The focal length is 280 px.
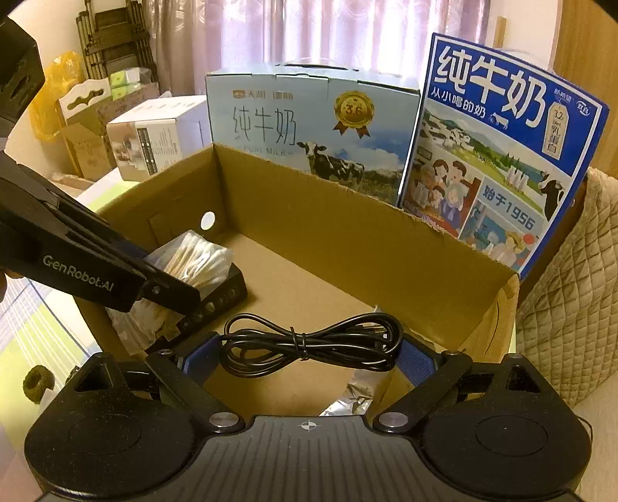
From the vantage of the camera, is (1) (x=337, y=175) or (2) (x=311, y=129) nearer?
(2) (x=311, y=129)

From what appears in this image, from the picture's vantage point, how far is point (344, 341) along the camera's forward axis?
13.0cm

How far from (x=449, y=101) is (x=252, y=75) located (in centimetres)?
24.3

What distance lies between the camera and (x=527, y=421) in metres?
0.04

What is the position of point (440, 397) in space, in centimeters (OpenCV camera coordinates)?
(3.4, 3.4, 6.4)

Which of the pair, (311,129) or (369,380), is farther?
(311,129)

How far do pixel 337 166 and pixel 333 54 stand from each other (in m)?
1.03

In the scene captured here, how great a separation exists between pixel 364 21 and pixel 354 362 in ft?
4.28

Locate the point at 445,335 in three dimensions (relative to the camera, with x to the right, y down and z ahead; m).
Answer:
(0.137, 0.069, 0.262)

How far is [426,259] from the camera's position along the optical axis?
0.23 metres

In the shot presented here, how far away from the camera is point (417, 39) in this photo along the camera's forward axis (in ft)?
2.69

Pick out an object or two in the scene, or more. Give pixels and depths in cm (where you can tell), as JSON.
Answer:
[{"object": "open cardboard box", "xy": [348, 232], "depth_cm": 26.2}, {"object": "black FLYCO box", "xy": [220, 297], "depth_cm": 27.7}, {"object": "coiled black cable", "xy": [309, 344]}, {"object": "quilted beige cushion", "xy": [568, 309]}, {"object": "silver foil packet", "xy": [348, 398], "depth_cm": 18.6}]

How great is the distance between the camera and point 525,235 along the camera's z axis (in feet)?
0.87

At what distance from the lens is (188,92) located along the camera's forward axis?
1.37 metres

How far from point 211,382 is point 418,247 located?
0.718 ft

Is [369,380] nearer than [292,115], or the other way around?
[369,380]

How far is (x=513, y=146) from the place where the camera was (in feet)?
0.77

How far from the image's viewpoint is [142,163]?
447 millimetres
